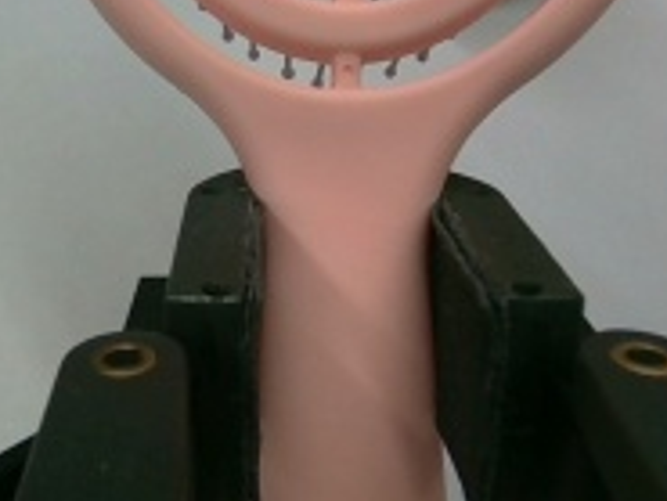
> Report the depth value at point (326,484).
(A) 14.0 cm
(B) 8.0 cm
(B)
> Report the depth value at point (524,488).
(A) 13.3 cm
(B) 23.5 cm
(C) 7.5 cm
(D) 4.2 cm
(C)
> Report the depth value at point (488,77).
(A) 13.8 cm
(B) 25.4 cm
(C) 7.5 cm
(C)
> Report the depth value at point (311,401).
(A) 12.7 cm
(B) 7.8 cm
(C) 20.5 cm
(B)
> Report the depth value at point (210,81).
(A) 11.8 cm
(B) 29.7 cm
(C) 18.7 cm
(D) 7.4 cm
(D)
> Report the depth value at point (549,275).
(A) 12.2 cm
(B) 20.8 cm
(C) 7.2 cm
(C)
